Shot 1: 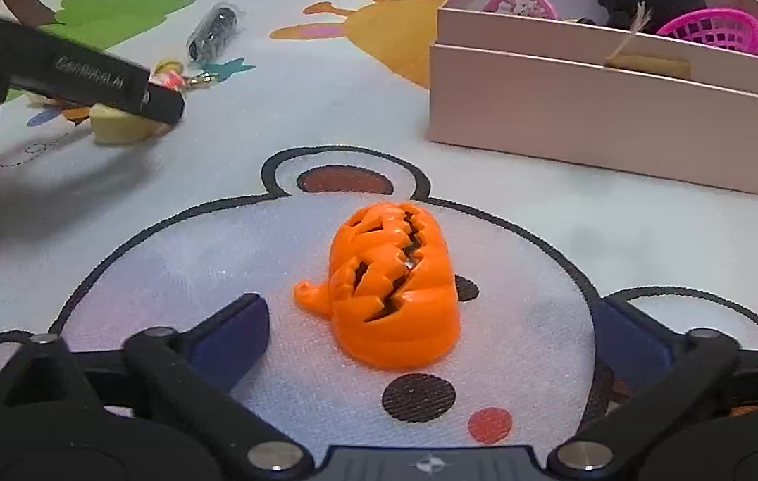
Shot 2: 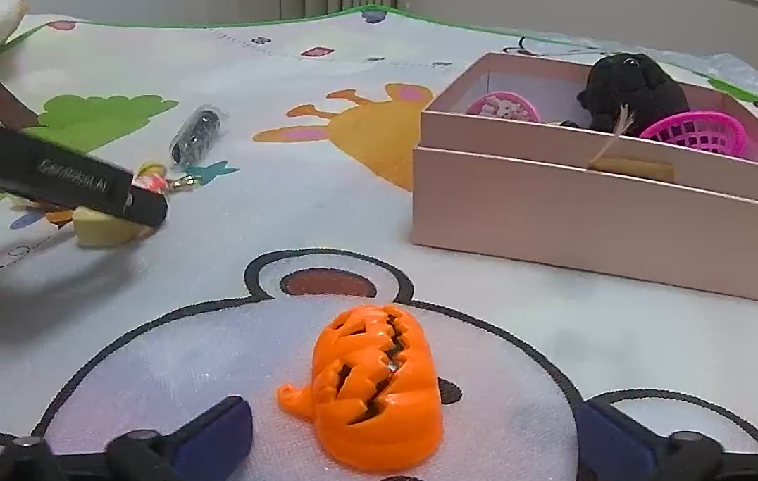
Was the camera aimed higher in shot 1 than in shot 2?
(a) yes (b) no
b
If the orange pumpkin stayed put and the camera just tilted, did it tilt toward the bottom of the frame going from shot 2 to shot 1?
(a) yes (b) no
a
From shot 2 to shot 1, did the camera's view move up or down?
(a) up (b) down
b
